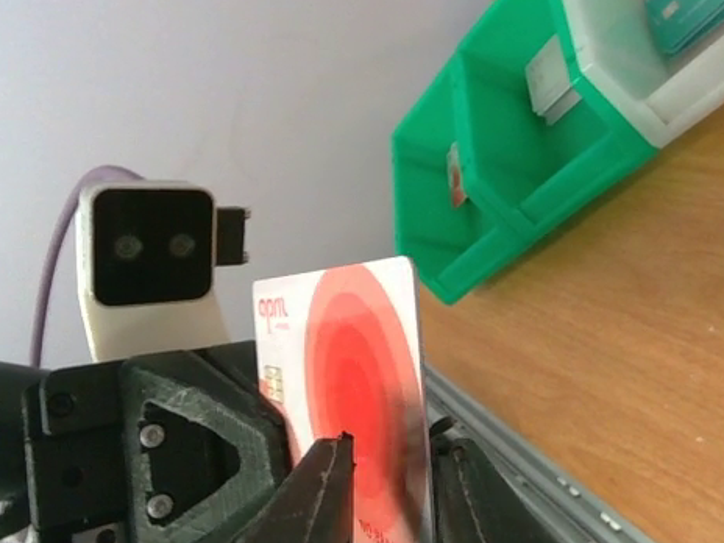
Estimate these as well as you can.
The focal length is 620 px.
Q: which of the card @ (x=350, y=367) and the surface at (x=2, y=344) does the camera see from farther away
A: surface at (x=2, y=344)
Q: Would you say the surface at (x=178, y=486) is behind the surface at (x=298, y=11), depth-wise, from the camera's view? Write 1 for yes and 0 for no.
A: 0
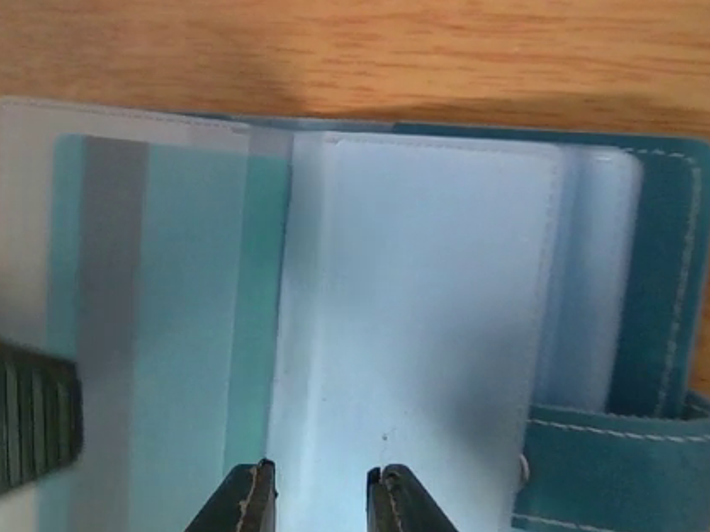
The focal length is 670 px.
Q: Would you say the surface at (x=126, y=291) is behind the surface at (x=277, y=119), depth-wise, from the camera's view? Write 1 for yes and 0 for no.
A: 0
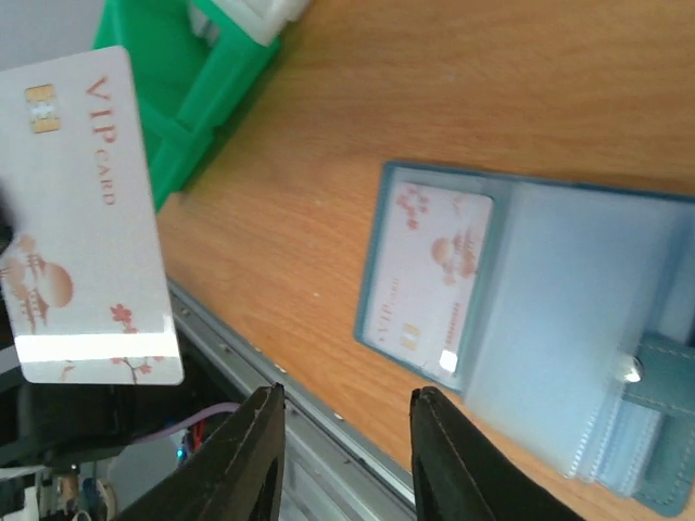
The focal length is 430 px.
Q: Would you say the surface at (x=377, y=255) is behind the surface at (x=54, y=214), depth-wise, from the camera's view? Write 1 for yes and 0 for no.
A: 1
